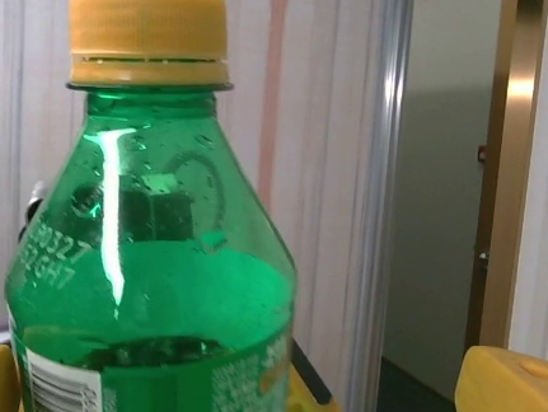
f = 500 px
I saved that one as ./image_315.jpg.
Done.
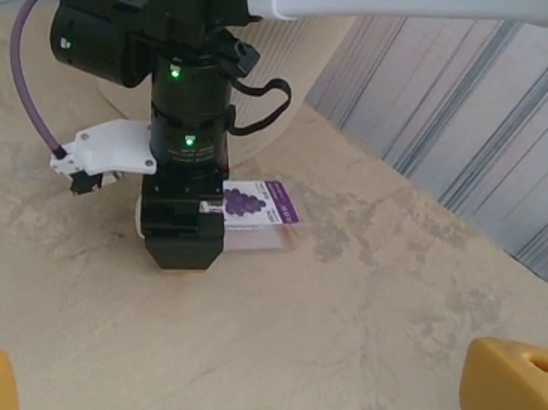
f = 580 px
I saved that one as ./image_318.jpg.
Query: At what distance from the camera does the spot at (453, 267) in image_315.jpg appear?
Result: Depth: 273.7 cm.
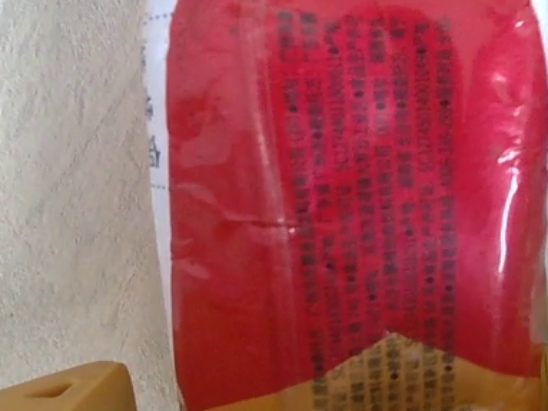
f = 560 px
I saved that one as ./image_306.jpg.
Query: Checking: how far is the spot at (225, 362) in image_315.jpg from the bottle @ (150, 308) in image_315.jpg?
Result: Somewhere around 1.6 cm.
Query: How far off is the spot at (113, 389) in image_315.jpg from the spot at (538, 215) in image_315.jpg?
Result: Somewhere around 83.2 cm.
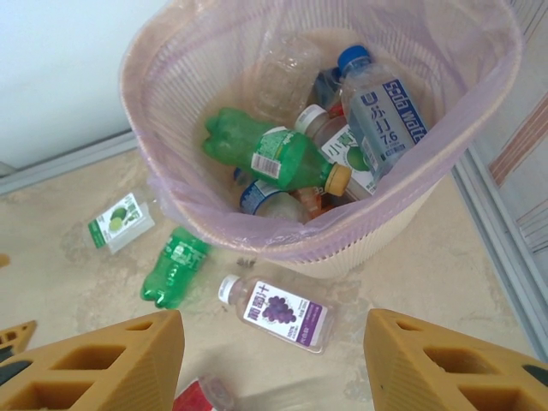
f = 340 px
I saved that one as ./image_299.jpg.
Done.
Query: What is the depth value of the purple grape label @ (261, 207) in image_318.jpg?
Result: The depth is 55.3 cm.
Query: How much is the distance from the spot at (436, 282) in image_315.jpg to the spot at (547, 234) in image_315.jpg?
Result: Somewhere around 214.9 cm.
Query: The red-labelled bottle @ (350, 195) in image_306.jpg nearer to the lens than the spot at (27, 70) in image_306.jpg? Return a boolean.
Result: true
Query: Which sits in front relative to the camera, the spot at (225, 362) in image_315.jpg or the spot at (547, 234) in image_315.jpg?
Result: The closer one is the spot at (225, 362) in image_315.jpg.
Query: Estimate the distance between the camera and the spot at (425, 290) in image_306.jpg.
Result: 6.8 cm or so.
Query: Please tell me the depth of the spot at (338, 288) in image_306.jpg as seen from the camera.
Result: Estimated at 6.7 cm.
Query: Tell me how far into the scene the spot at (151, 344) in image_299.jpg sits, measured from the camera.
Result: Estimated at 7.2 cm.
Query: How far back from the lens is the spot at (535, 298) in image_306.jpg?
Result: 6.8 cm or so.
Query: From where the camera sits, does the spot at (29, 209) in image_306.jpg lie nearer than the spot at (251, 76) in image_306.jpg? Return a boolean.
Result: false
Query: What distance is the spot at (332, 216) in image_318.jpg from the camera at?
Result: Estimated at 63.3 cm.
